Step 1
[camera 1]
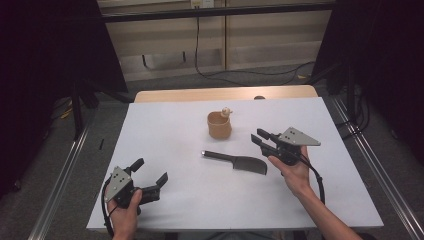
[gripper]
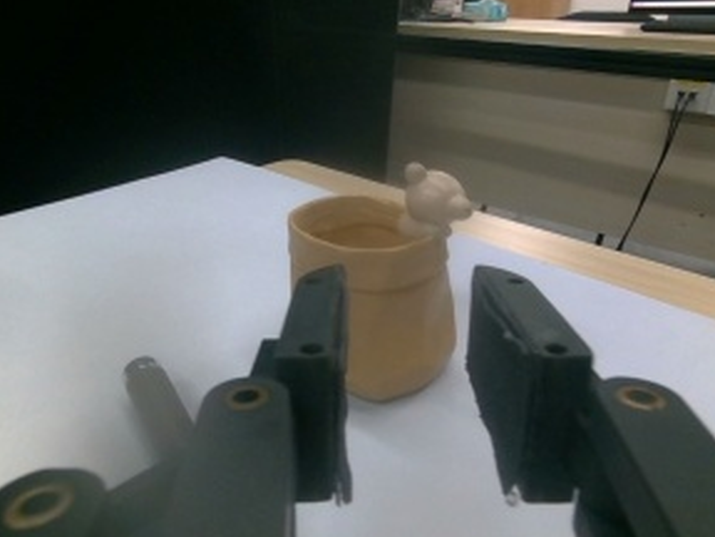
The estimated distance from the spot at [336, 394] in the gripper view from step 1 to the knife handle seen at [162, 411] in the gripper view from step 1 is 17.5 centimetres.
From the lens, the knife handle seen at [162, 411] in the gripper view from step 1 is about 22.7 centimetres away.
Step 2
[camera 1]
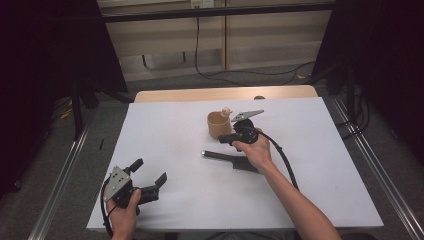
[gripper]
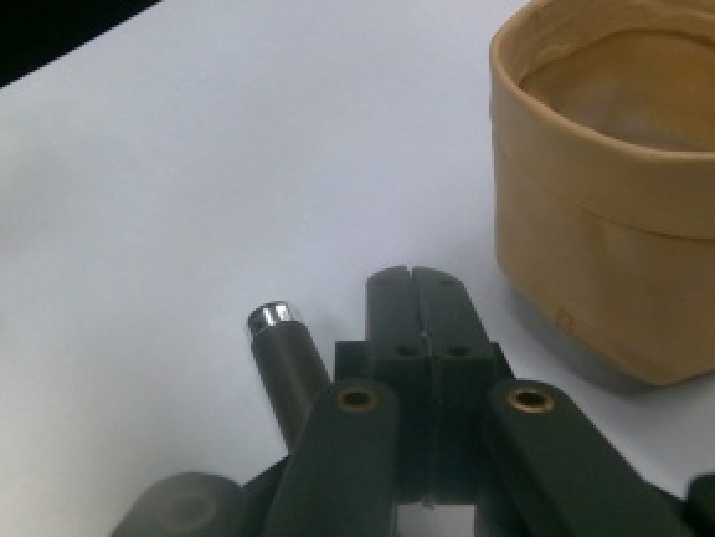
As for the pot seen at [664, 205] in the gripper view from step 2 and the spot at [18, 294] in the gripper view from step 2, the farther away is the spot at [18, 294] in the gripper view from step 2.
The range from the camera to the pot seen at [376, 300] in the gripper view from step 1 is 23.3 centimetres.
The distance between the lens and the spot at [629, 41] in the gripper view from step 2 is 14.5 centimetres.
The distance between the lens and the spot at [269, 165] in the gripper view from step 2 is 24.5 centimetres.
